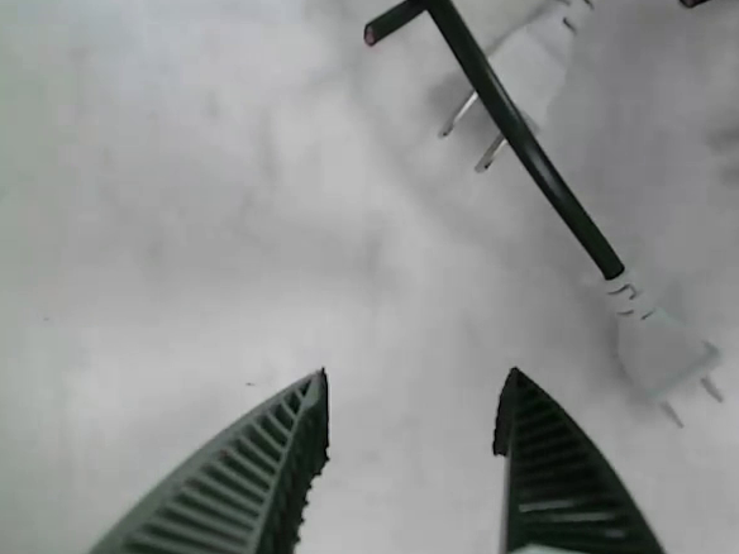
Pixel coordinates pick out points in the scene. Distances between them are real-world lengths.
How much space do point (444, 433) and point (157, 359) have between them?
7.7cm

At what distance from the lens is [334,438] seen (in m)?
0.152

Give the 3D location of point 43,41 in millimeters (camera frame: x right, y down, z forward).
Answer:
(-71, -52, 125)

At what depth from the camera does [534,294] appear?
0.472ft

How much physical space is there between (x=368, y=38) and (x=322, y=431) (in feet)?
0.257

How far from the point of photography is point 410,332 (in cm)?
14.5

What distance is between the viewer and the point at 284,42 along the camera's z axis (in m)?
0.126

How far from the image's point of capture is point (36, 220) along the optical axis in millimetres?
135

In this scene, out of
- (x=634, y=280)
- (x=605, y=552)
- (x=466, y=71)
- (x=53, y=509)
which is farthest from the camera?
(x=53, y=509)

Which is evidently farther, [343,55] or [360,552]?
[360,552]

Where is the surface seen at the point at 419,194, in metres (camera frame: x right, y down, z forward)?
(0.012, -0.020, 0.136)

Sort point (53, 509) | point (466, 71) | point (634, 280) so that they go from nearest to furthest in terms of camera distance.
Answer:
point (466, 71)
point (634, 280)
point (53, 509)

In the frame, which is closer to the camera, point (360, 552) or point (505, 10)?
point (505, 10)

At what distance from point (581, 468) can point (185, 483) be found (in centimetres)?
6.1

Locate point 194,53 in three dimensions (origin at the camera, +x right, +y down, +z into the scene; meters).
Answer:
(-0.039, -0.049, 0.126)

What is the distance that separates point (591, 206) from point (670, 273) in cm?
2.7

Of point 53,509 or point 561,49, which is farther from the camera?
point 53,509

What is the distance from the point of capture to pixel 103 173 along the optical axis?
13.3 centimetres

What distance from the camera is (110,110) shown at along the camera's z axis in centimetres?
12.9

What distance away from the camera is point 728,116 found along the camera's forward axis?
0.134 meters

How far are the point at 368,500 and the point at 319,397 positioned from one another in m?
0.053

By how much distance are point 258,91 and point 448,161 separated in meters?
0.046

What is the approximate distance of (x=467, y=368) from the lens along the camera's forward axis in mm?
149
